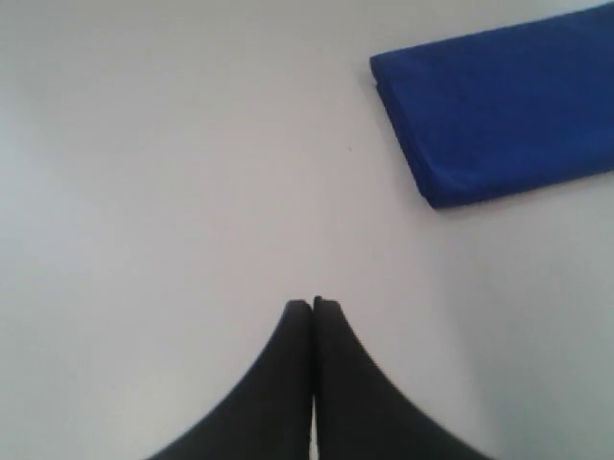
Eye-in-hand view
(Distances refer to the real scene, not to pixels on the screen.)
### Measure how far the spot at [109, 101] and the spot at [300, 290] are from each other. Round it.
30 cm.

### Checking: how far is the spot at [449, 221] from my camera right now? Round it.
40 cm.

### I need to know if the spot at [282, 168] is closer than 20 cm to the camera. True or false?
False.

